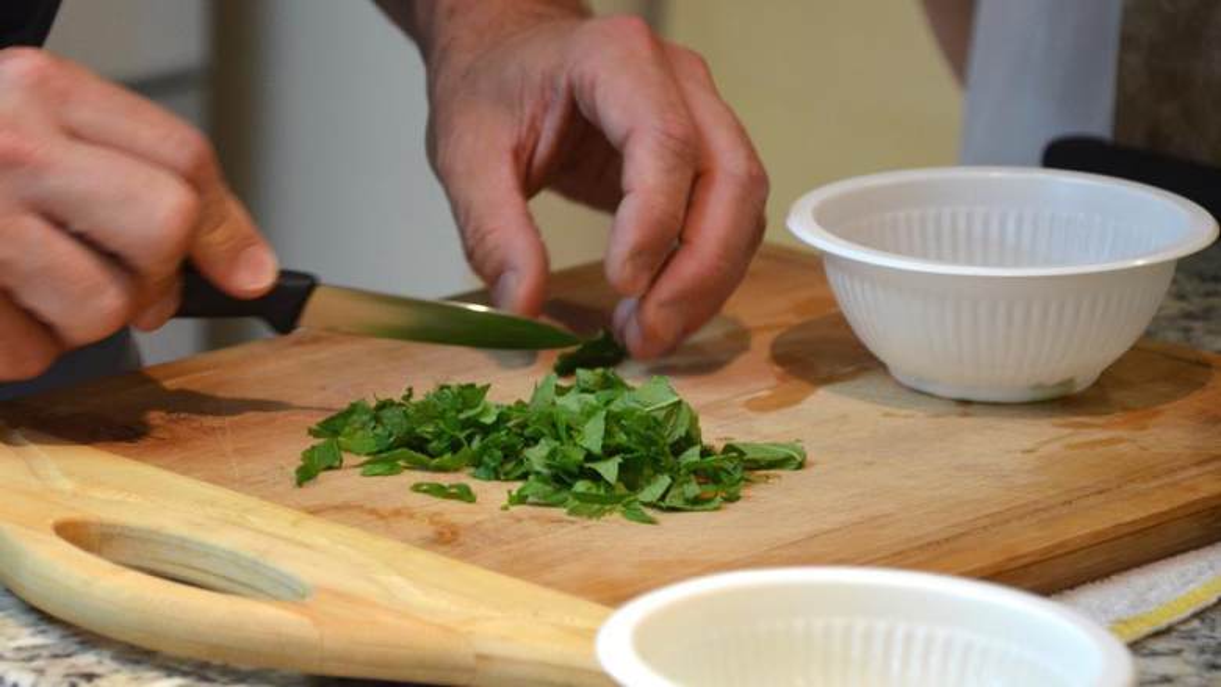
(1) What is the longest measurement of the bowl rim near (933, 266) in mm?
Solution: It's about 144 mm long.
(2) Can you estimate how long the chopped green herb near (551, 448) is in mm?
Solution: I'd put the chopped green herb near (551, 448) at 157 mm.
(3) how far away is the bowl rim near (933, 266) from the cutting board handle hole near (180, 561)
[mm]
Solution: Around 266 mm.
